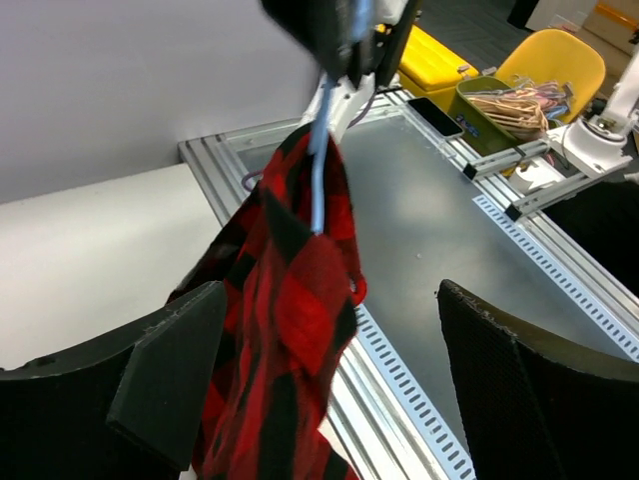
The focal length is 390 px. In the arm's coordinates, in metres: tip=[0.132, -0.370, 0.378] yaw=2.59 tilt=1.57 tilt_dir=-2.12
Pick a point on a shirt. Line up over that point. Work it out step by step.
Shirt: pixel (290, 300)
Going straight down, the gripper lands at: (281, 469)
Gap right in the picture ≈ -0.013 m (measured in the arm's xy plane; from this camera angle, the point appears right of the landing spot)
Gap up in the picture ≈ -0.005 m (measured in the arm's xy plane; from this camera angle, the point appears above the landing spot)
Picture right, in the arm's axes = (cos(yaw), sin(yaw)) = (cos(2.59), sin(2.59)) = (-0.852, 0.524)
Picture up, in the arm's axes = (-sin(yaw), cos(yaw)) = (-0.524, -0.852)
Move = gap right · picture right + gap up · picture up = -0.013 · (-0.852, 0.524) + (-0.005) · (-0.524, -0.852) = (0.014, -0.003) m
Goal = tip + move = (0.132, -0.370) + (0.014, -0.003) = (0.146, -0.373) m
Distance to move = √(0.014² + (-0.003)²) = 0.014 m
Lined up before moving (within 0.02 m)? 0.014 < 0.02, so yes
